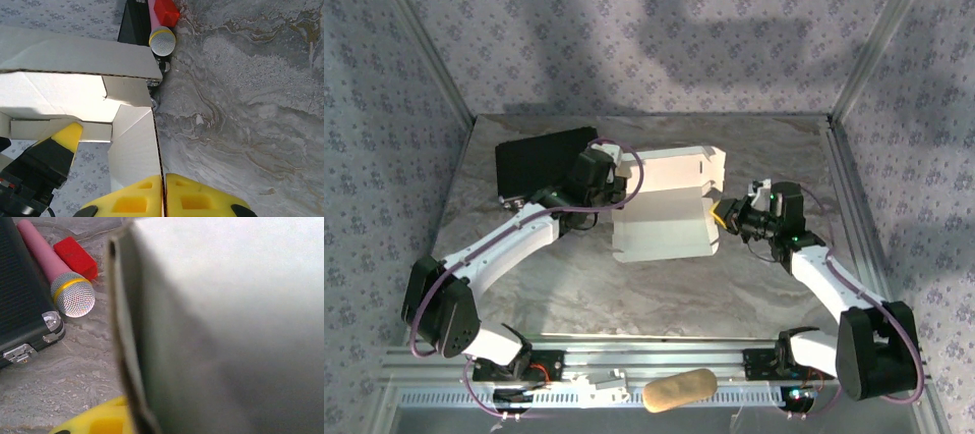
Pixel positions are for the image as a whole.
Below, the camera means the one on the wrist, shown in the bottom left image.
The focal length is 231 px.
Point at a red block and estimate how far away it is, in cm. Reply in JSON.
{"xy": [75, 258], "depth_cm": 30.6}
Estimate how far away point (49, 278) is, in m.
0.28
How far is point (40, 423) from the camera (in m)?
0.25
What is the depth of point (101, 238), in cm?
36.2
